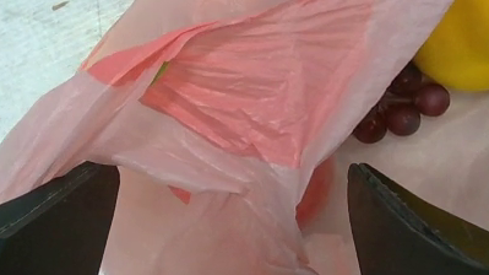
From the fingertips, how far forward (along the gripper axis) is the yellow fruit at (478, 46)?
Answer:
Approximately 10.1 cm.
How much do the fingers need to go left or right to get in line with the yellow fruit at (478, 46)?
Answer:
Just about 12.1 cm to the right.
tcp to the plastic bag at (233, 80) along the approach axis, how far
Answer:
About 3.7 cm along the axis.
